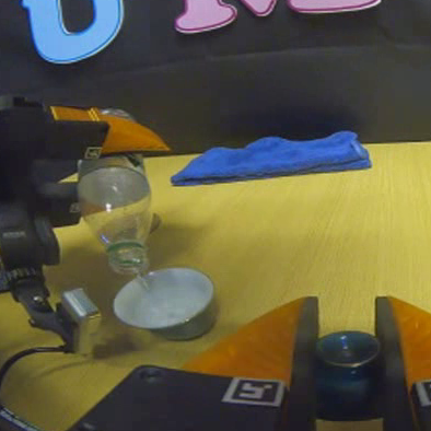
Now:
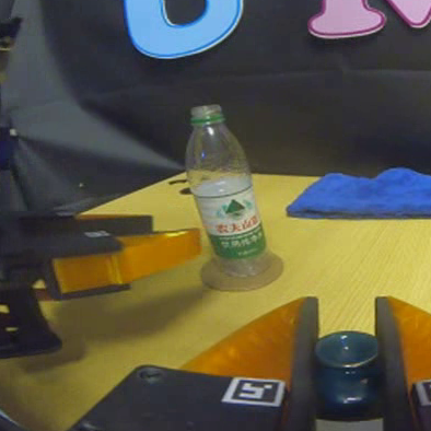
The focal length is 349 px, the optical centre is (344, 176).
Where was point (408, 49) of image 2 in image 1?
[260, 34]
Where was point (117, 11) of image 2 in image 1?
[24, 25]
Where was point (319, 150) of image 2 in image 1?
[200, 128]
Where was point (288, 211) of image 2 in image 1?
[172, 181]
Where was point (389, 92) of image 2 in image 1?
[248, 73]
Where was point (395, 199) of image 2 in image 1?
[258, 164]
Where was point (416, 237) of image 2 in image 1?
[271, 193]
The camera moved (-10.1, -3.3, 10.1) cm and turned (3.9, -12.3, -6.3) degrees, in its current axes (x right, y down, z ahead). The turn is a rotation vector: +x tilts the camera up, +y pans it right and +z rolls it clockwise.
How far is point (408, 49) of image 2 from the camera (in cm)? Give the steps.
Same point in image 1: (260, 34)
Lens distortion: too large to triangulate
Estimated depth ≈ 52.9 cm
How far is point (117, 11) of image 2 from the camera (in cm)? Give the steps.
Same point in image 1: (24, 25)
Lens distortion: too large to triangulate
Estimated depth ≈ 61.8 cm
